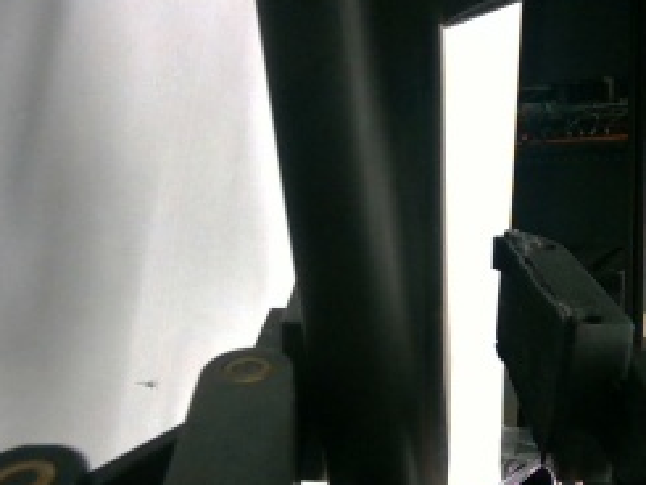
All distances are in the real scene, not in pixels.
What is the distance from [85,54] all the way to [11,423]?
8.0cm

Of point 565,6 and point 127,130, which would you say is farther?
point 565,6

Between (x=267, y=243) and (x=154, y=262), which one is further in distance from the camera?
(x=267, y=243)

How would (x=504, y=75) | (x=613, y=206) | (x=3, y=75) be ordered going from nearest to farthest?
(x=3, y=75)
(x=504, y=75)
(x=613, y=206)

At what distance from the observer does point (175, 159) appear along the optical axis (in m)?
0.16

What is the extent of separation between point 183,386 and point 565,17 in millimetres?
1750

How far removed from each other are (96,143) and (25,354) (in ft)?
0.16

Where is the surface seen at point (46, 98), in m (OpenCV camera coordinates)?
(-0.058, -0.030, 0.127)

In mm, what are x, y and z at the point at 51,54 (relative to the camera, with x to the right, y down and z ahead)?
(-57, -40, 128)

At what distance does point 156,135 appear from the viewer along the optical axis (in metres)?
0.15

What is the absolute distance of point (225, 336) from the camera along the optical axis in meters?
0.17

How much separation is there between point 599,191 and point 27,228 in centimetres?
196.1

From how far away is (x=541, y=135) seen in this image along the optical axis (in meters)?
1.96

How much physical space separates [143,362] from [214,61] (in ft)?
0.28

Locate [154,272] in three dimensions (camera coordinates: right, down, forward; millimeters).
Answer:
(-43, 8, 152)

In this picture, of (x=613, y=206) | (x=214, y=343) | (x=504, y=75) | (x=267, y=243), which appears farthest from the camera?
(x=613, y=206)

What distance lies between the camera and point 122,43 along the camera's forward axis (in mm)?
144

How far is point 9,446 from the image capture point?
0.12 meters

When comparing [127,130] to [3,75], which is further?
[127,130]

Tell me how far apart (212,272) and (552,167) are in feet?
6.40

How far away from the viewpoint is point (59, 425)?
13.0 cm

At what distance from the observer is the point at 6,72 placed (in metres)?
0.12

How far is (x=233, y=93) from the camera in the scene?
0.18m
